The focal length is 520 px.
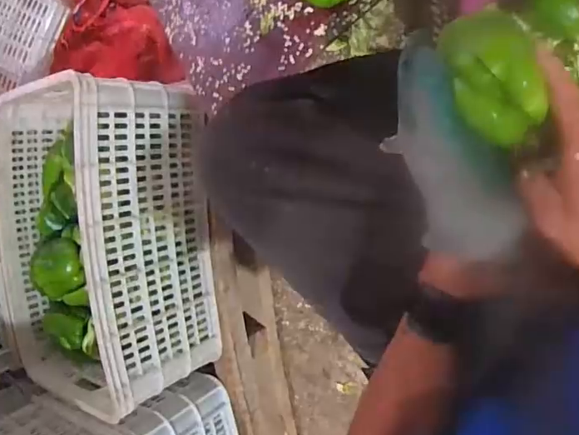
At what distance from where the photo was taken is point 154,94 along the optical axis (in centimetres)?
82.5

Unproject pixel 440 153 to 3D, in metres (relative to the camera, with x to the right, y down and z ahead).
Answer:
(0.098, -0.042, 0.323)

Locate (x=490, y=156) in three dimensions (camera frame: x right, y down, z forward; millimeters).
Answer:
(135, -42, 326)

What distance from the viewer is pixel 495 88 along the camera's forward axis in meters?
0.297

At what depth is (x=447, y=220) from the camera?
0.336m

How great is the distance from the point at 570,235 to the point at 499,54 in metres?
0.135

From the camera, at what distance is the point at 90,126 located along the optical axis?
698 millimetres

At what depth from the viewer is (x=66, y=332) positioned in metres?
0.938

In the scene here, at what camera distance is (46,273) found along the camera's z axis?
2.839 ft

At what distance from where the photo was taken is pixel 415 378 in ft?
1.150

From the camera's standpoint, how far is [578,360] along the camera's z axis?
32.4 centimetres

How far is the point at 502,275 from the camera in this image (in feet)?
1.111

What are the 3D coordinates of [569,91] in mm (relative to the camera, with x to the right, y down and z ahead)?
(181, -86, 296)
